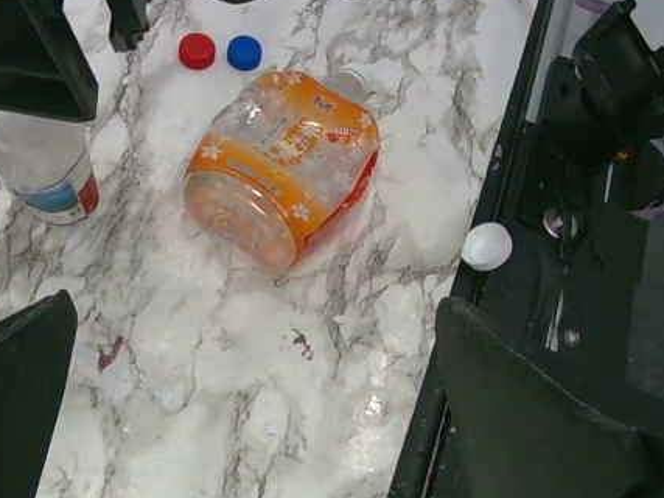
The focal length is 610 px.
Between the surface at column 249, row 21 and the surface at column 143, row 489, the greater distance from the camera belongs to the surface at column 249, row 21.
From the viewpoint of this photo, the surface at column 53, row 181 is 13.9 inches away.
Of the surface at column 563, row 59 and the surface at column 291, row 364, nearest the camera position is the surface at column 291, row 364.
